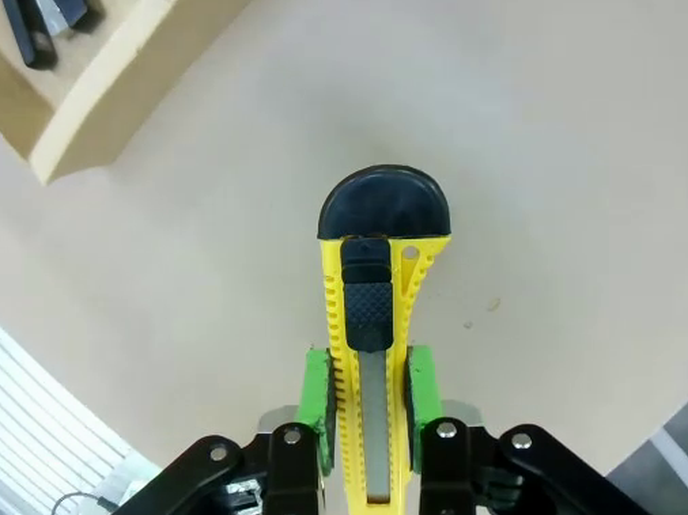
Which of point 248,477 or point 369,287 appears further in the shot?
point 369,287

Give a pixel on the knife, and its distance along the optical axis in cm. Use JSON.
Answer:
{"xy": [371, 332], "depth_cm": 12.9}

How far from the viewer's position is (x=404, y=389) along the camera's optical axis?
135mm

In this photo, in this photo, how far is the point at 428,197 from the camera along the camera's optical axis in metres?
0.125

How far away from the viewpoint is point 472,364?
1.094 feet

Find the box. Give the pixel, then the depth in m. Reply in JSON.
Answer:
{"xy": [143, 49], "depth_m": 0.197}

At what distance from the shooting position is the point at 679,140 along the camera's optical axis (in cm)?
28.6

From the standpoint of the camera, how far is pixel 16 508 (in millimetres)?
556

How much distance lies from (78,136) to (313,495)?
0.665 ft

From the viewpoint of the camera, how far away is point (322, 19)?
0.873ft

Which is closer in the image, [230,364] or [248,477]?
[248,477]

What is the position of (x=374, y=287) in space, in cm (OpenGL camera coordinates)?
(0.8, -0.8, -12.7)

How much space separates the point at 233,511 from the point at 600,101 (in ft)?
1.009

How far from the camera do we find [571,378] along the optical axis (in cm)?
34.0

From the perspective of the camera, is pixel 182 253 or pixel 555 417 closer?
pixel 182 253

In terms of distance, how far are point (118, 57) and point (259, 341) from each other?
203 millimetres

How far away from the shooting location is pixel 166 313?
321 mm

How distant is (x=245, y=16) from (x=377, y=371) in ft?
0.751

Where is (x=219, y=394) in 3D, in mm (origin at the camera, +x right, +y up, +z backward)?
(-90, -100, -339)
